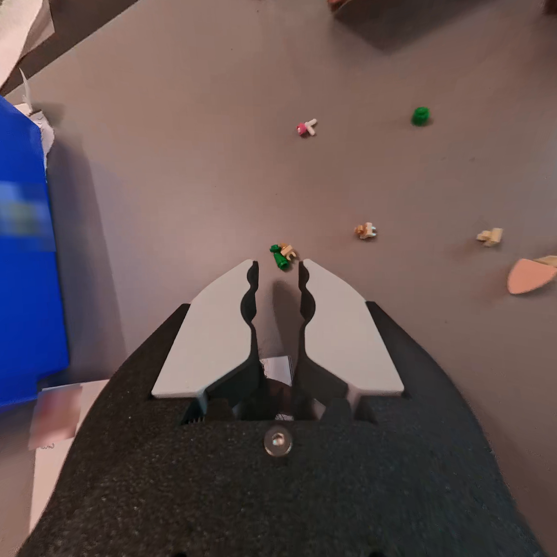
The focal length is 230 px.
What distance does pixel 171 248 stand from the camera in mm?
185

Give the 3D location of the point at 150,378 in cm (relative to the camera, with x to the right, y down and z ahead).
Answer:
(-3.6, 2.9, 6.7)

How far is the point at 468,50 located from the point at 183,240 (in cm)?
24.3

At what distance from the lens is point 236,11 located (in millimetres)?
224

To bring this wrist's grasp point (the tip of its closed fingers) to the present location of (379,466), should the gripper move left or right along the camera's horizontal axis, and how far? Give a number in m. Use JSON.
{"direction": "right", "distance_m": 0.020}

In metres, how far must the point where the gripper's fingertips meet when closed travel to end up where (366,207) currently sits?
0.071

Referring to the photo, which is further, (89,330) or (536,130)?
(89,330)

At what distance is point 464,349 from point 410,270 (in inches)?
1.97

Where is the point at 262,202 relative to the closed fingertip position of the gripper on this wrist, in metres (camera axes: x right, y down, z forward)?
(-0.012, -0.048, 0.030)

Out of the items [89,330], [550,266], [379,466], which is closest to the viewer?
[379,466]

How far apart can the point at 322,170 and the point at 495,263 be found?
0.120 metres

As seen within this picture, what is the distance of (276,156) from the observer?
180mm

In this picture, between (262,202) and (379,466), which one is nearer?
(379,466)

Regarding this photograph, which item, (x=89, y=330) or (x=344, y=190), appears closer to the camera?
(x=344, y=190)

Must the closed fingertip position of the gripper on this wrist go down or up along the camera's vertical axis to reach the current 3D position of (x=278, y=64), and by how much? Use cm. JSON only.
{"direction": "up", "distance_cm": 17.2}

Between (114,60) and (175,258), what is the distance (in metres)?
0.250

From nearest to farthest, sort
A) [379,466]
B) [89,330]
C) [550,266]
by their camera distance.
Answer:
[379,466] → [550,266] → [89,330]

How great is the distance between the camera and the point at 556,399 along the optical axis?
0.370ft

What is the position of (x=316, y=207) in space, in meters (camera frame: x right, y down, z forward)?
(0.027, -0.049, 0.164)

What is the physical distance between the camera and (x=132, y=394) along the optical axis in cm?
6.3

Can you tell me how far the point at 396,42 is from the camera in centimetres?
17.5

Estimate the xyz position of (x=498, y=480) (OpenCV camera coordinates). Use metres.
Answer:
(0.044, 0.040, 0.047)

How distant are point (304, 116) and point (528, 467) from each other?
24.6 cm

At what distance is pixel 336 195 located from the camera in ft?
0.531

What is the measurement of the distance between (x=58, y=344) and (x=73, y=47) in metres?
0.346

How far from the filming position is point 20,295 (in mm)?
166

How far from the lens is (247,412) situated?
0.466 ft
